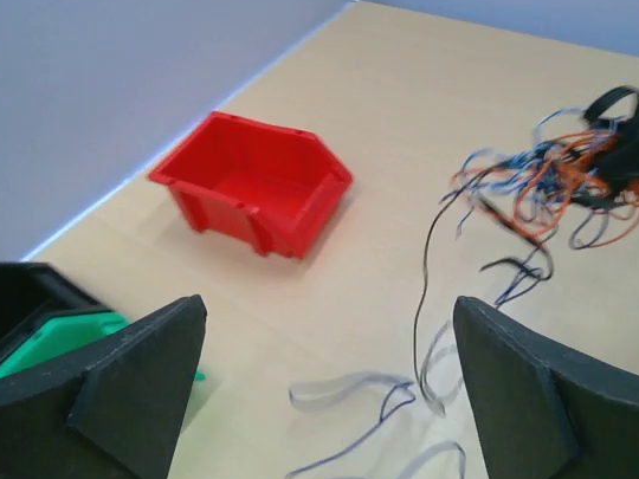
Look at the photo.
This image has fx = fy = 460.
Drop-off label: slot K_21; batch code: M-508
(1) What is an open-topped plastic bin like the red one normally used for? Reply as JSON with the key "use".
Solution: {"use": "holding and sorting small items"}
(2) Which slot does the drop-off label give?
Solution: Slot K_21
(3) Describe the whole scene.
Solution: A pale tabletop holds an open red plastic bin, a green item beside a black one, and a tangle of wires or cords in colours such as orange, blue, black and white. Two dark gripper fingers reach in from the lower part of the view. A plain, light greyish-blue surface is visible beyond the table's edge.
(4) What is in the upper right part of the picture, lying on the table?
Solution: It is a tangled bunch of thin orange, blue and dark wires or cords.
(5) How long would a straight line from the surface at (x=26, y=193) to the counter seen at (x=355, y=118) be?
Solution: About 40.3 centimeters
